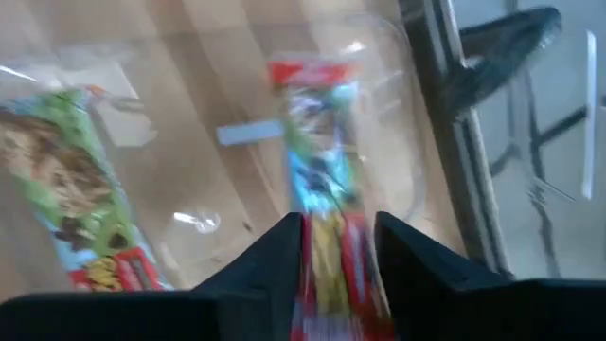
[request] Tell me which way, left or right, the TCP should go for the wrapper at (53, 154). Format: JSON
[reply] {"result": "left"}
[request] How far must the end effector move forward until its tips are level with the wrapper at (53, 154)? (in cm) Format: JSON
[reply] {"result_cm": 2.8}
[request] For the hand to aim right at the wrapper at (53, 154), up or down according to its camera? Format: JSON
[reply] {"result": "up"}
